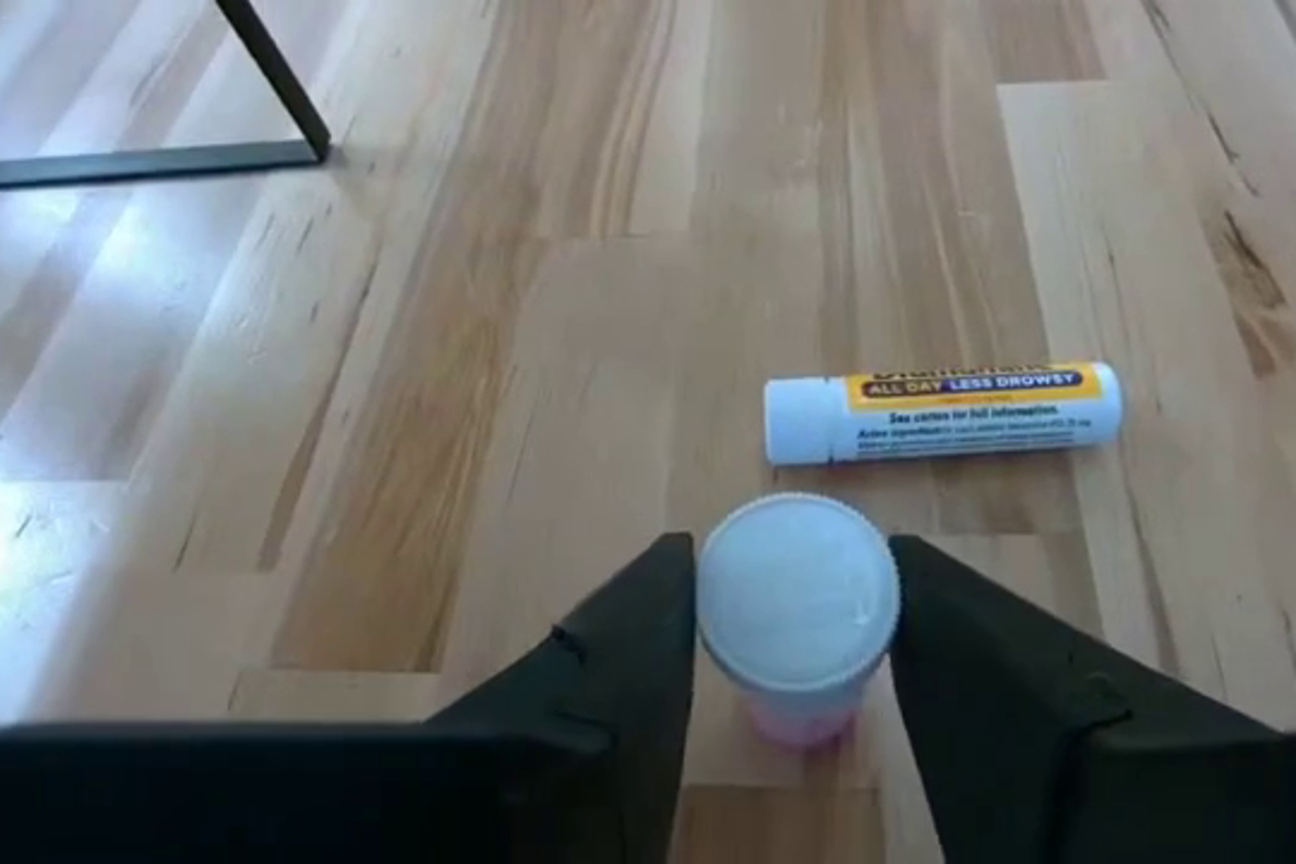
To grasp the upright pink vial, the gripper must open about 25 mm.
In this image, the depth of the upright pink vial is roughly 94 mm.
